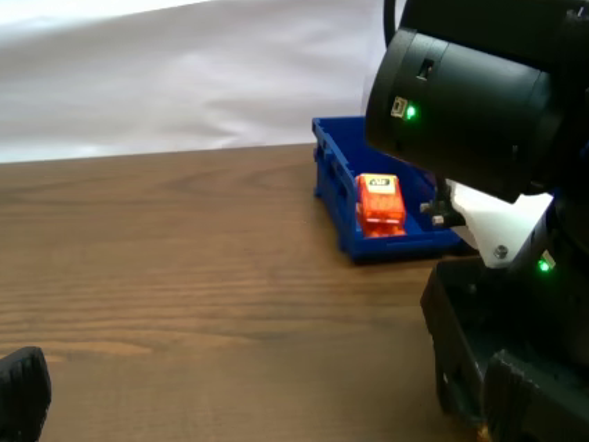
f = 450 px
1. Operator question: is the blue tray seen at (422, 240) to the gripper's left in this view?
No
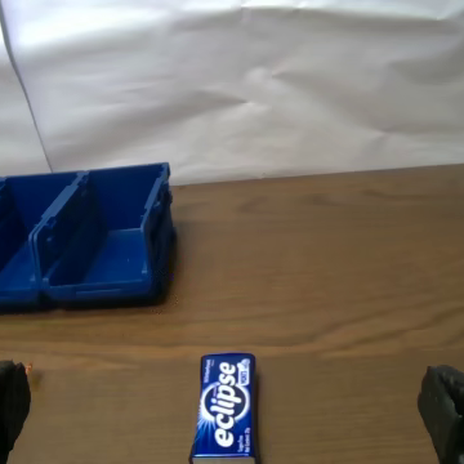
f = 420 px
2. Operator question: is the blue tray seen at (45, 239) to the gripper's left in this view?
Yes
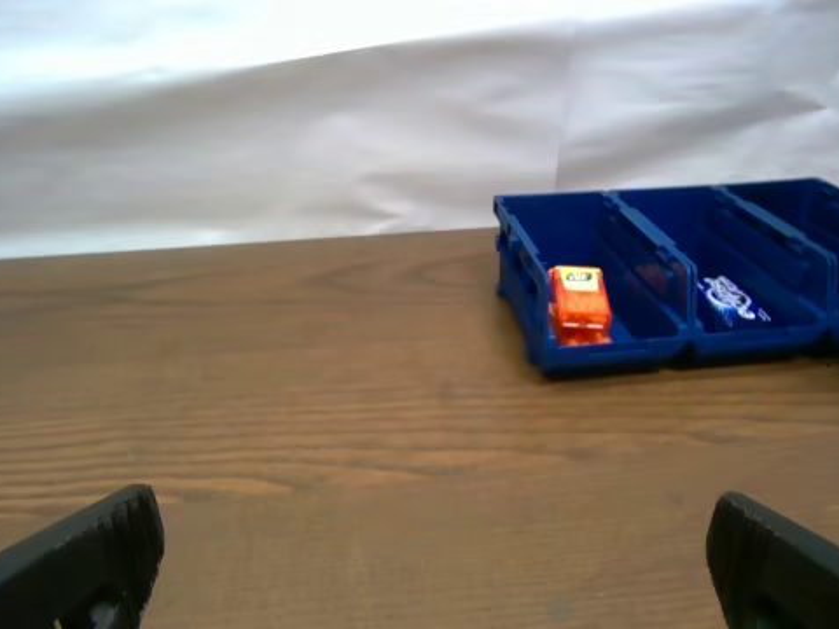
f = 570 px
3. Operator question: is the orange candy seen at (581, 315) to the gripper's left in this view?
No
